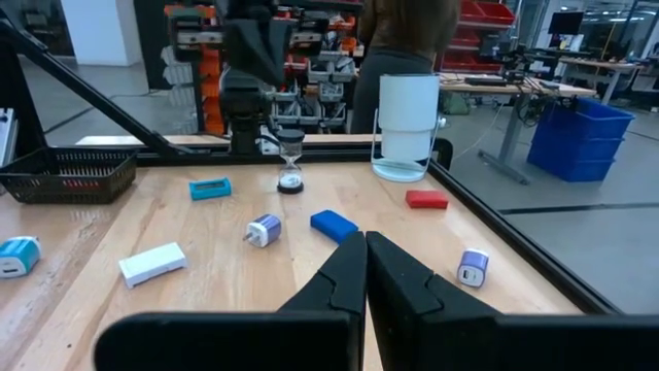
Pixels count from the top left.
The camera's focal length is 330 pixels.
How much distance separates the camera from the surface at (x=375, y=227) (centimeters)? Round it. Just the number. 49
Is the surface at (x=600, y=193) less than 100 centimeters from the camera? no
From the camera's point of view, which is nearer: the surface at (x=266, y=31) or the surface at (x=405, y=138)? surface at (x=266, y=31)
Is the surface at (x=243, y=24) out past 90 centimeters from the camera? no
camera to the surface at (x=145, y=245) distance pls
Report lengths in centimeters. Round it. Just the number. 42
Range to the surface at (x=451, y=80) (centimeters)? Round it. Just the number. 243
